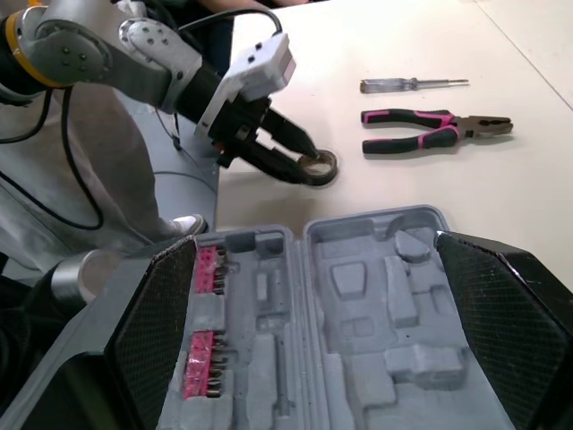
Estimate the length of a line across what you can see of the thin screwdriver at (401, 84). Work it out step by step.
Physical size ~ 13.4 cm
Opposite edges: (360, 86), (468, 82)
Size in pixels = sqrt((468 - 360)**2 + (86 - 82)**2) = 108 px
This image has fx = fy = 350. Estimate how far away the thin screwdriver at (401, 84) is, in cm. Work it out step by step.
Distance = focal length * physical size / size in pixels = 350 * 13.4 / 108 = 43.4 cm
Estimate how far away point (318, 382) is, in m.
0.234
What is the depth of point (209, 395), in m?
0.243
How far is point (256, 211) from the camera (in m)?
0.353
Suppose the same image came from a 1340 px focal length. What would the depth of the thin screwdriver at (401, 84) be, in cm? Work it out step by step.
Distance = focal length * physical size / size in pixels = 1340 * 13.4 / 108 = 166.3 cm
